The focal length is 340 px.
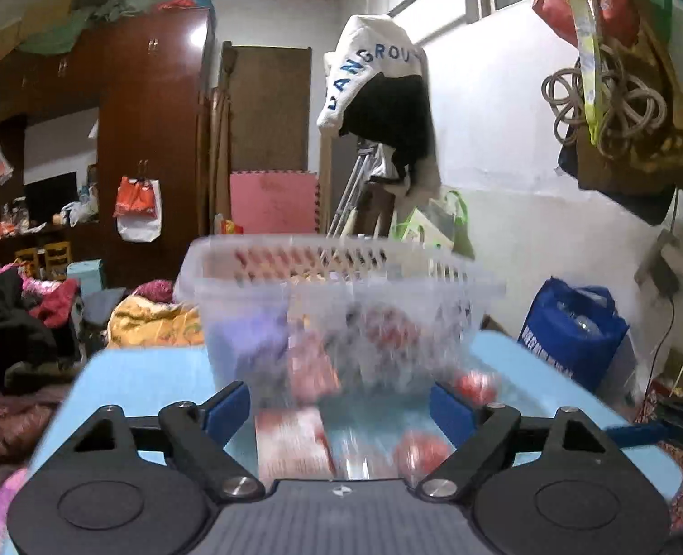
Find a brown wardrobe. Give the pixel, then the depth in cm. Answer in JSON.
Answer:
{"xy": [149, 138], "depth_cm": 191.9}

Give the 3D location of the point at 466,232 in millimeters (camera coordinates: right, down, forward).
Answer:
(447, -166, 1148)

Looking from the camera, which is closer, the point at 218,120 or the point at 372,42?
the point at 372,42

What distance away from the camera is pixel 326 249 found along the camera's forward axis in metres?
0.401

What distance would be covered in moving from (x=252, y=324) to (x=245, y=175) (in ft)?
8.557

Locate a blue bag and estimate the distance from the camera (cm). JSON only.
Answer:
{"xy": [570, 328], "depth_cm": 59.9}

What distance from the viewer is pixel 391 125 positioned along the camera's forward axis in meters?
1.251

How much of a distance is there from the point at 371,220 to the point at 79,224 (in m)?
2.063

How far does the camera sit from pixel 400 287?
233 mm

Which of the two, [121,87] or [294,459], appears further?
[121,87]

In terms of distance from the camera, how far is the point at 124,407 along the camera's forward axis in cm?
24.8

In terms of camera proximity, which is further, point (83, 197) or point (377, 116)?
point (83, 197)

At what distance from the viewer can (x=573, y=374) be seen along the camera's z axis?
56.8cm

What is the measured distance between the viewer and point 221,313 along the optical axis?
0.689 feet

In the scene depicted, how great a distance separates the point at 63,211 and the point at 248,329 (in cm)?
269.8

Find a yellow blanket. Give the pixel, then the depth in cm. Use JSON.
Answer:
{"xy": [158, 319], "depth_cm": 100.5}

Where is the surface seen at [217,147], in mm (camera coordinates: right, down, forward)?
(-961, -1036, 2384)

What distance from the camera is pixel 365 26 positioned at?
3.630 ft

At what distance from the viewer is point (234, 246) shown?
0.359 meters

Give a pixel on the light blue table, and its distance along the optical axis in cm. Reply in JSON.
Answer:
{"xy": [149, 373], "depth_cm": 30.7}

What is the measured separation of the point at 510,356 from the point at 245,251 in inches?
14.49

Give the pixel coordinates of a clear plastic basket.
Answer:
[248,278]
